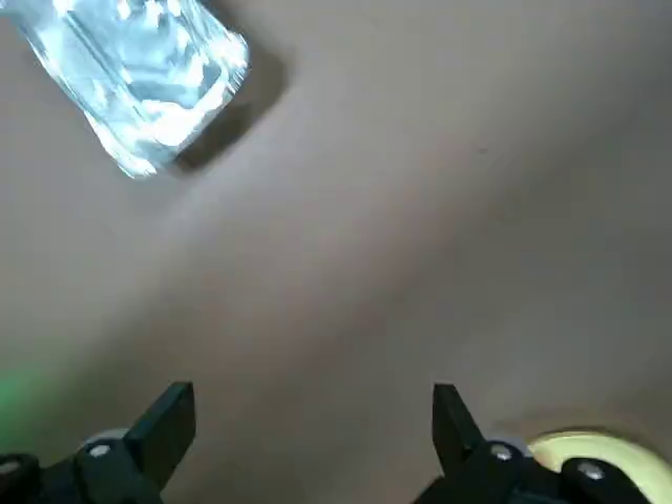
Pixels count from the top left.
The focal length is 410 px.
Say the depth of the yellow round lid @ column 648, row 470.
39.4 centimetres, roughly.
